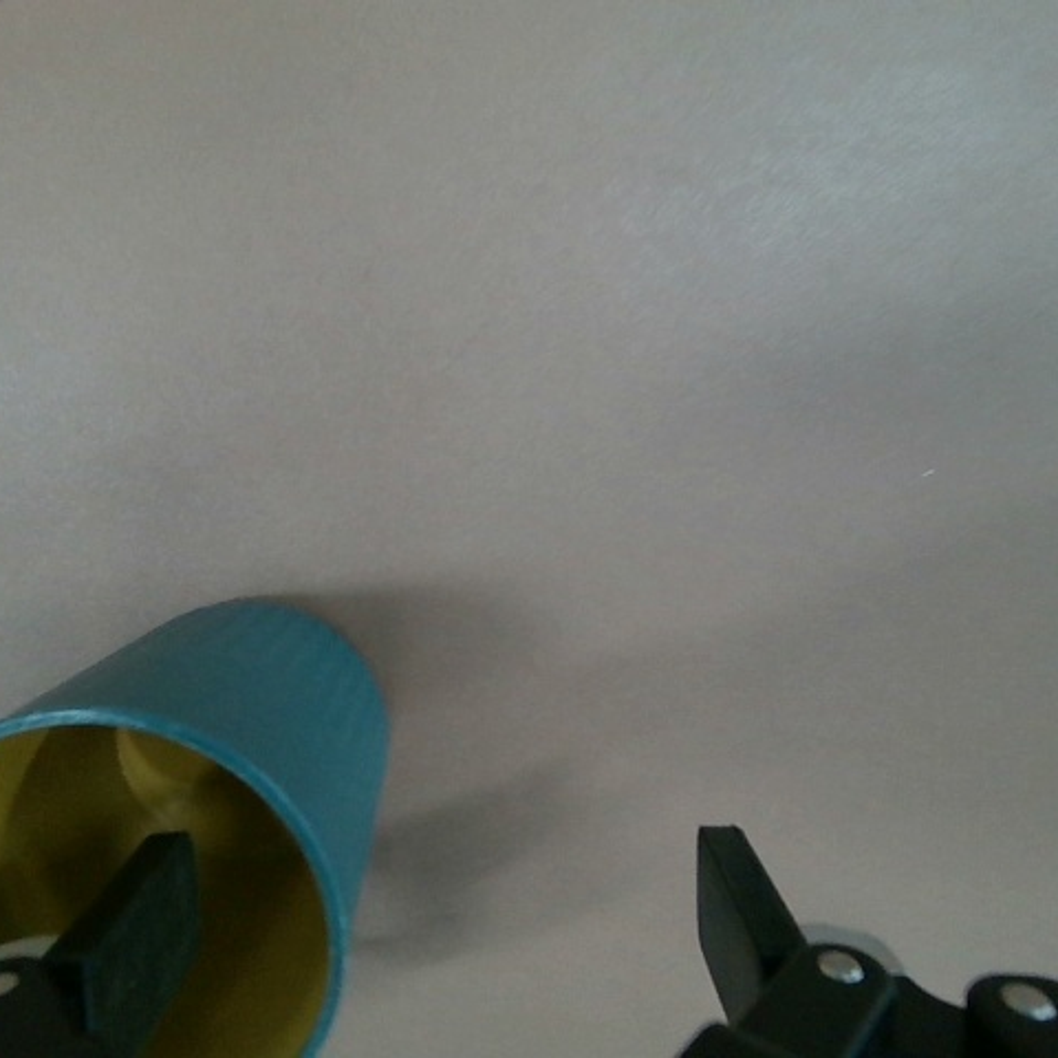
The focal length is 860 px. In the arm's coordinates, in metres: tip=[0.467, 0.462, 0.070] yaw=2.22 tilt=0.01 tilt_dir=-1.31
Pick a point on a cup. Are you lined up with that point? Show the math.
Cup: at (267, 717)
Spot straight below the gripper: (464, 725)
Error right in the image ≈ -0.031 m
Error up in the image ≈ 0.029 m
Image right, in the arm's axes = (cos(yaw), sin(yaw)) = (cos(2.22), sin(2.22)) = (-0.605, 0.797)
Image up, in the arm's axes = (-sin(yaw), cos(yaw)) = (-0.797, -0.605)
Move = error right × image right + error up × image up = -0.031 × (-0.605, 0.797) + 0.029 × (-0.797, -0.605) = (-0.004, -0.042) m
Target = tip + move = (0.467, 0.462) + (-0.004, -0.042) = (0.463, 0.420) m
Length of the move = √((-0.004)² + (-0.042)²) = 0.042 m
Lined up (within 0.02 m)? 0.042 ≥ 0.02, so no
